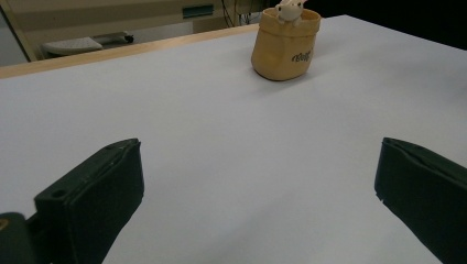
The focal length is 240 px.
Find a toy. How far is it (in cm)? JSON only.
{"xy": [288, 11], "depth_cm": 26.4}
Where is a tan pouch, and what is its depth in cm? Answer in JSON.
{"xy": [284, 44], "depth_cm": 29.4}
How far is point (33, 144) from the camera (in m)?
0.213
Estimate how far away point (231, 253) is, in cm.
15.0
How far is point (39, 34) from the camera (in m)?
1.107
